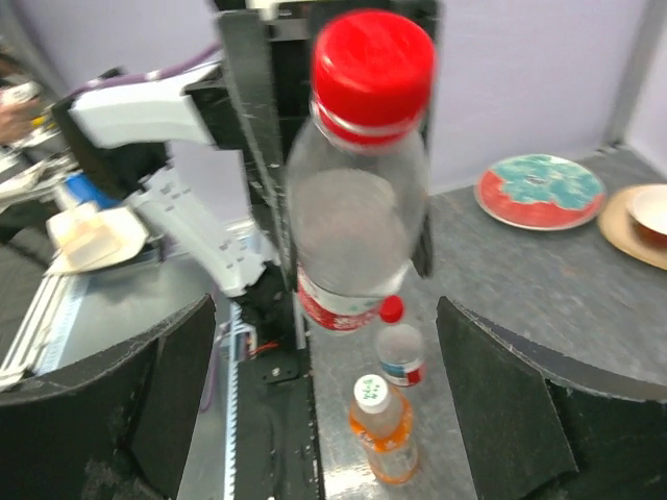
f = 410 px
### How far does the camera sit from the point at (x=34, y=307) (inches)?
34.0 inches, roughly.

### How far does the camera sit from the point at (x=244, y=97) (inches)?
7.1 inches, roughly.

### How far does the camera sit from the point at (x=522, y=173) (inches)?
32.2 inches, roughly.

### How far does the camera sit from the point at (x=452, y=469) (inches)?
19.8 inches, roughly.

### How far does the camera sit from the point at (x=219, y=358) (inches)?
27.0 inches, roughly.

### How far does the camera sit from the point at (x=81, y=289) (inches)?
34.5 inches, roughly.

